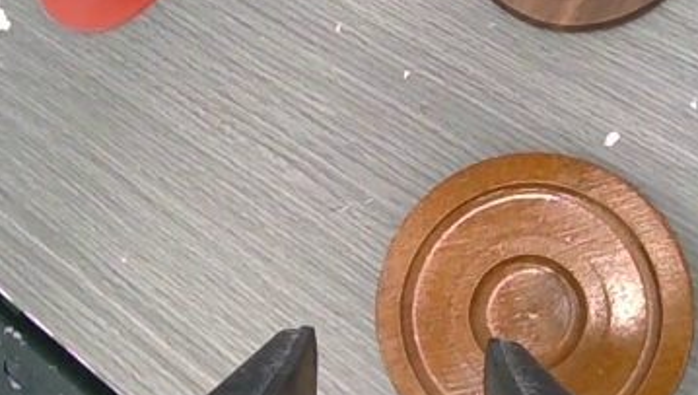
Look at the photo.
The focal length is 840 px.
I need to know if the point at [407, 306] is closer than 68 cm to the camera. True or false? True
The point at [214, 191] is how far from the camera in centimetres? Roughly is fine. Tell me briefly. Roughly 35 cm from the viewpoint.
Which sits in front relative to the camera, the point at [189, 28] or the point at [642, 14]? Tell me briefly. Closer: the point at [642, 14]
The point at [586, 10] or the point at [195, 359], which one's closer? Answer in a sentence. The point at [586, 10] is nearer.
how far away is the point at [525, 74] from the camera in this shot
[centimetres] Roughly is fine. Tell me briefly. 30 cm or so.
